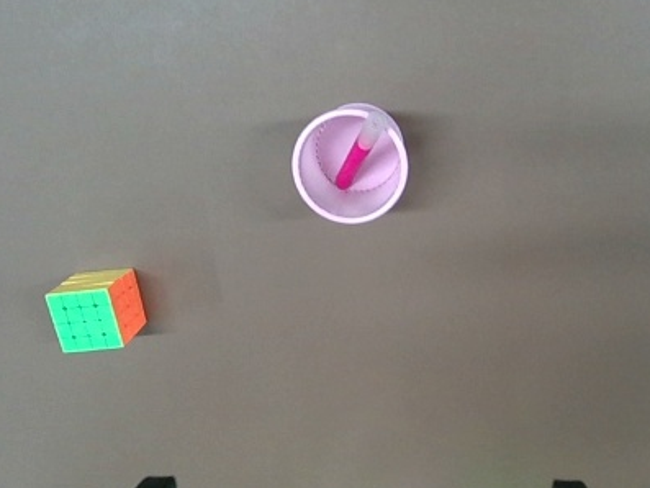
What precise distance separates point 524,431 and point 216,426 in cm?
33.8

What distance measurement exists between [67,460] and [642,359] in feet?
2.112

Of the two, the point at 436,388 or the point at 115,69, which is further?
the point at 436,388

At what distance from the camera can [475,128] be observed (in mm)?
579

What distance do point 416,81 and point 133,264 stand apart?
13.00 inches

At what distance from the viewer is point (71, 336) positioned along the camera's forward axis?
2.028 feet

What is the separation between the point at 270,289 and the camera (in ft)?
2.130

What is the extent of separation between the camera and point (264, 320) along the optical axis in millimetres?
660

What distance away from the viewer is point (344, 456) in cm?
69.8

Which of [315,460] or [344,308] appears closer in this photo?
[344,308]

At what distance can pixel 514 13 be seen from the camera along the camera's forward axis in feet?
1.791

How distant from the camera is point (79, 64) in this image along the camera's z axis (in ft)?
1.986

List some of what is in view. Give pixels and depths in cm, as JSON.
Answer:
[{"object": "table", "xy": [367, 405], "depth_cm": 67.6}, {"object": "cup", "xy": [315, 189], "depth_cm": 54.9}, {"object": "marker", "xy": [354, 156], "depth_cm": 54.1}]

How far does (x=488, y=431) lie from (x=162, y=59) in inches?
19.46

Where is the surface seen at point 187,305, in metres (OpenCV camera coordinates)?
(-0.138, 0.063, 0.665)

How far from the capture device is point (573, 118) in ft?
1.852

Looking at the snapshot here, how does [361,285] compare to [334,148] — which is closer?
[334,148]

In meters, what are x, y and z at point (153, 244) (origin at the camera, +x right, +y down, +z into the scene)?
(-0.167, 0.002, 0.650)
